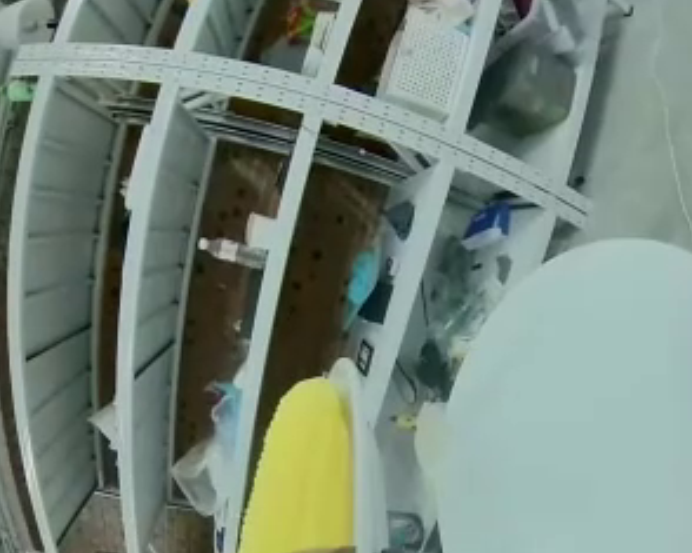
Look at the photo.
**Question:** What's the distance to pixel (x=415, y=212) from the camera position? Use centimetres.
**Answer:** 117.7 cm

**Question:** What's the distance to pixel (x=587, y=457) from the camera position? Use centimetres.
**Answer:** 27.5 cm

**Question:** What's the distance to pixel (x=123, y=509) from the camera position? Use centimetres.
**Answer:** 103.9 cm

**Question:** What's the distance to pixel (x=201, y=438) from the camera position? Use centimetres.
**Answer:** 168.4 cm

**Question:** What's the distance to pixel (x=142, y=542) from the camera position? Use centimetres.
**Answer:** 113.2 cm

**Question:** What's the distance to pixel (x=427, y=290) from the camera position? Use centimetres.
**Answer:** 155.8 cm

